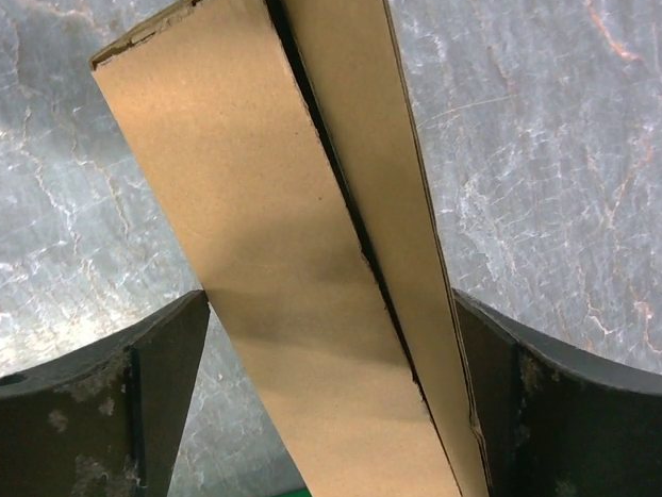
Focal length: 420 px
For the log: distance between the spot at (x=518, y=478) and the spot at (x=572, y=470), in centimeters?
Just about 2.3cm.
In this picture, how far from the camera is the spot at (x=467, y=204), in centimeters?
36.6cm, roughly.
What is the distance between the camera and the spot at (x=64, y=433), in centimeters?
Somewhere near 6.9cm.
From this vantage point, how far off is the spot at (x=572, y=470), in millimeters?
Roughly 74mm.
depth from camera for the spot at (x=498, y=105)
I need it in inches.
Somewhere near 14.3in.
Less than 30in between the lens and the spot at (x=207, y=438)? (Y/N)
Y
